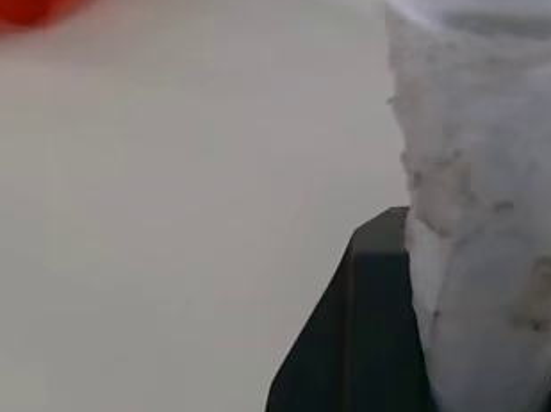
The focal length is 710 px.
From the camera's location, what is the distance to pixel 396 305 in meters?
0.067

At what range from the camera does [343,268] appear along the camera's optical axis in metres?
0.074

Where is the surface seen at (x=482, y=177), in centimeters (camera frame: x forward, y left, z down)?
(5.2, -1.6, -0.2)

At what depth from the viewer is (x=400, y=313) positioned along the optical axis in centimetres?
6.6

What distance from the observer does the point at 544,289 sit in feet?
0.181

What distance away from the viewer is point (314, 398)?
6.1 centimetres

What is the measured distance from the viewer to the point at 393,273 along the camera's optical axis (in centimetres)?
7.1

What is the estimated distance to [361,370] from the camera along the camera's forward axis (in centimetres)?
6.1

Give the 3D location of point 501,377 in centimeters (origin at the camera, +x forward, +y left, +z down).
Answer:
(5.8, -1.9, 1.4)

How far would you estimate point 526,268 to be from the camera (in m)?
0.054

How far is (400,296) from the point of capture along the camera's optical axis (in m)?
0.068
